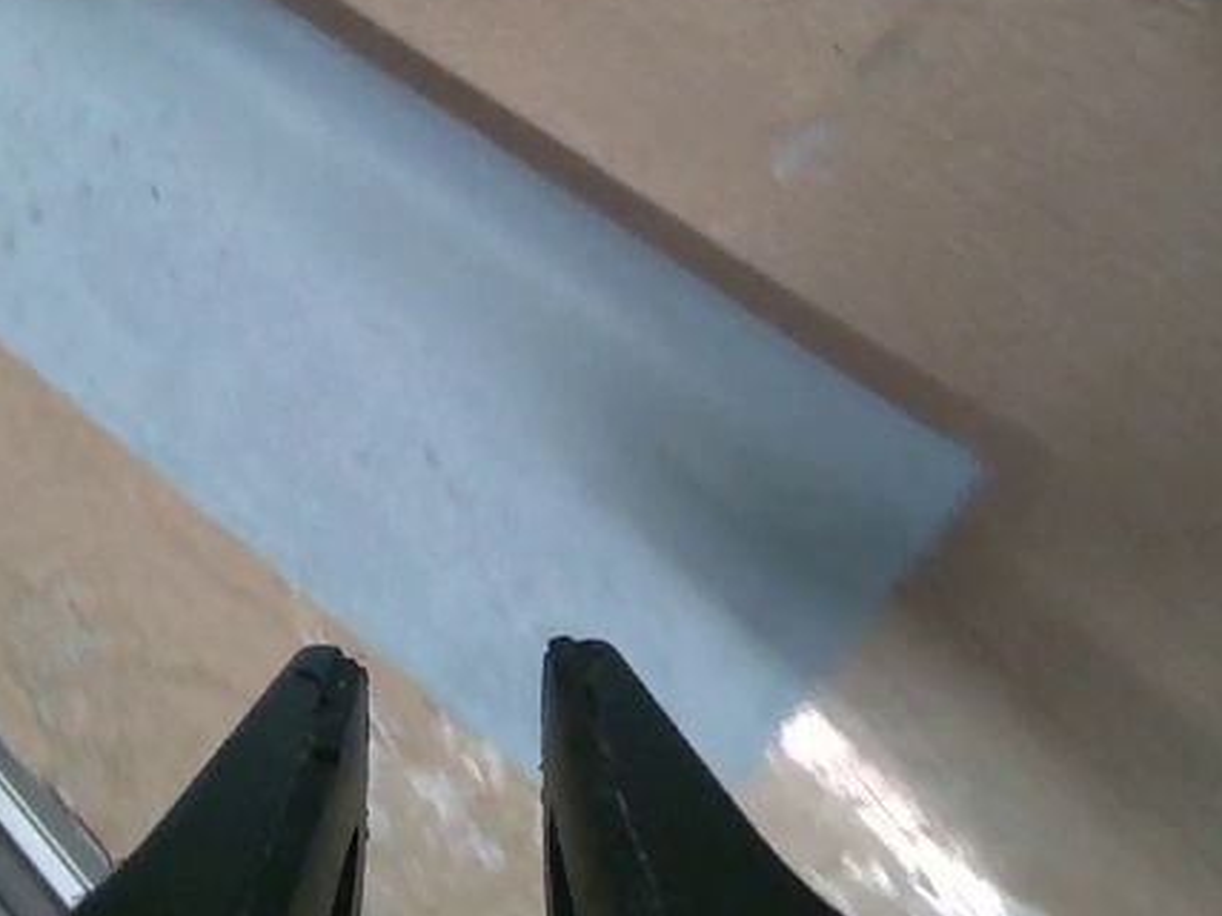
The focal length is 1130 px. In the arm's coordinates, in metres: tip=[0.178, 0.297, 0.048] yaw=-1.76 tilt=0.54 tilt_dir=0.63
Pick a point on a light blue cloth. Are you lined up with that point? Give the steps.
Light blue cloth: pixel (490, 425)
Spot straight below the gripper: (595, 572)
Gap right in the image ≈ -0.012 m
Gap up in the image ≈ 0.017 m
Image right, in the arm's axes = (cos(yaw), sin(yaw)) = (cos(-1.76), sin(-1.76)) = (-0.188, -0.982)
Image up, in the arm's axes = (-sin(yaw), cos(yaw)) = (0.982, -0.188)
Move = gap right · image right + gap up · image up = -0.012 · (-0.188, -0.982) + 0.017 · (0.982, -0.188) = (0.019, 0.009) m
Target = tip + move = (0.178, 0.297) + (0.019, 0.009) = (0.197, 0.306) m
Length of the move = √(0.019² + 0.009²) = 0.021 m
Lined up (within 0.02 m)? 0.021 ≥ 0.02, so no
